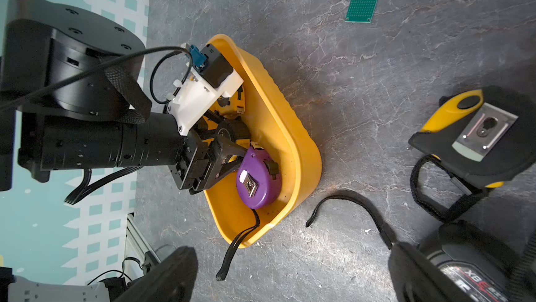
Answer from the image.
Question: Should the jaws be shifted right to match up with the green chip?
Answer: yes

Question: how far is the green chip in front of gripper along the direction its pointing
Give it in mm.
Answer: 200 mm

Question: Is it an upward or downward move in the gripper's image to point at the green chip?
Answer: up

